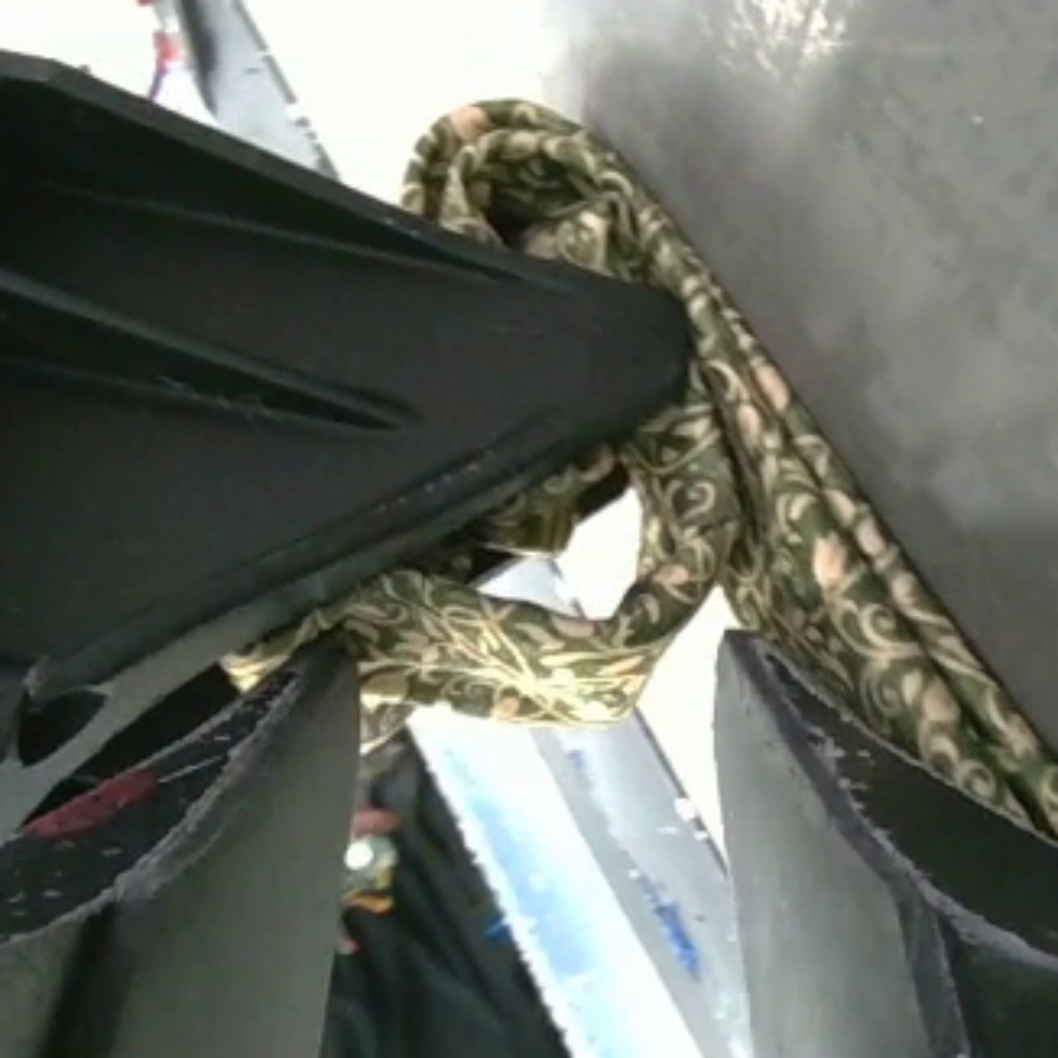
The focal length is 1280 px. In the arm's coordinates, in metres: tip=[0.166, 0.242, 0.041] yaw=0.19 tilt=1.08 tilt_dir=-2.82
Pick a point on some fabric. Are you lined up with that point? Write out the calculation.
Fabric: pixel (751, 507)
Going straight down, the gripper lands at: (536, 657)
Error right in the picture ≈ 0.003 m
Error up in the picture ≈ 0.017 m
Picture right, in the arm's axes = (cos(yaw), sin(yaw)) = (cos(0.19), sin(0.19)) = (0.982, 0.189)
Picture up, in the arm's axes = (-sin(yaw), cos(yaw)) = (-0.189, 0.982)
Move = error right × picture right + error up × picture up = 0.003 × (0.982, 0.189) + 0.017 × (-0.189, 0.982) = (0.000, 0.017) m
New position = tip + move = (0.166, 0.242) + (0.000, 0.017) = (0.166, 0.259) m
Distance to move = √(0.000² + 0.017²) = 0.017 m
Lined up (within 0.02 m)? 0.017 < 0.02, so yes
